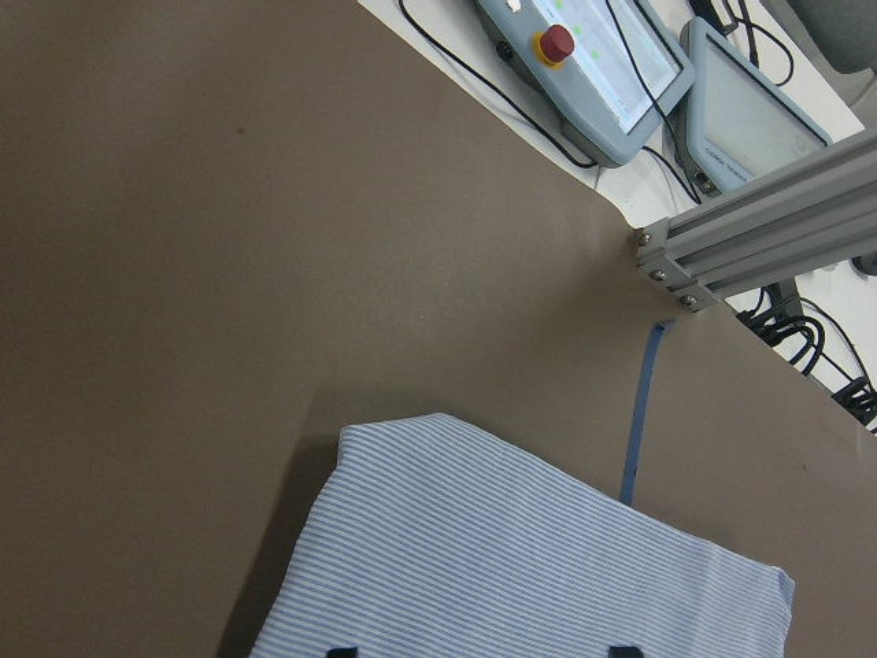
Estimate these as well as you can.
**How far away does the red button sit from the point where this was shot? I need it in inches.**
21.3 inches

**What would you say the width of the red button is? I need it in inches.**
1.2 inches

